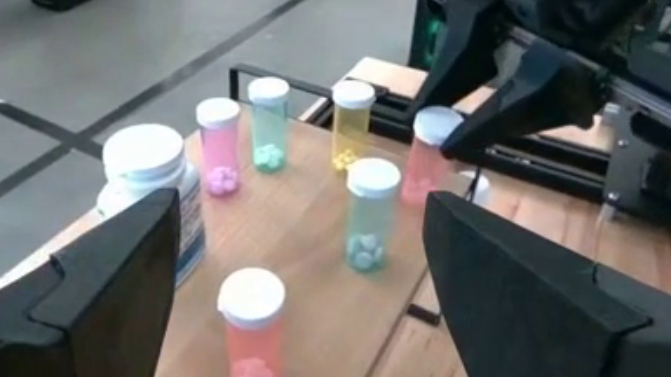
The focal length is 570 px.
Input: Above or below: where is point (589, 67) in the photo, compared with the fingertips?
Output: In the photo, point (589, 67) is above the fingertips.
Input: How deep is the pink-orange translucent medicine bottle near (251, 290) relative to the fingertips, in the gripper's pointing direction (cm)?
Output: That'd be 9.4 cm.
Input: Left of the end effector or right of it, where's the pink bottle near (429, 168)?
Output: It's right for the pink bottle near (429, 168).
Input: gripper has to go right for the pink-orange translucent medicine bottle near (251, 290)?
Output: No
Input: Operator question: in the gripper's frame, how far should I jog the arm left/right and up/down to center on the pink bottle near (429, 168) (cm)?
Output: Shift 9.3 cm to the right and 9.2 cm down.
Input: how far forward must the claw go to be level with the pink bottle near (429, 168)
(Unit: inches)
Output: 8.7 in or so.
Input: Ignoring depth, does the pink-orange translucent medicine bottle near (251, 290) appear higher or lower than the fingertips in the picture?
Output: In the picture, the pink-orange translucent medicine bottle near (251, 290) appears lower than the fingertips.
